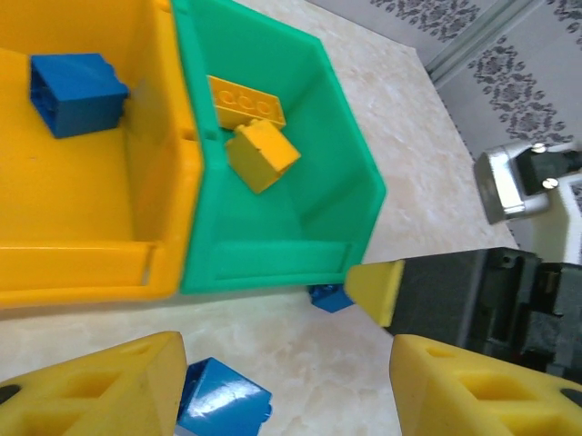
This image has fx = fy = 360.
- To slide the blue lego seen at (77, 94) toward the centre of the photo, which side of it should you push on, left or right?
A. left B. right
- A
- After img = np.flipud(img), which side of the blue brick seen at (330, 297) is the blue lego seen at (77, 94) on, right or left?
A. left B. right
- A
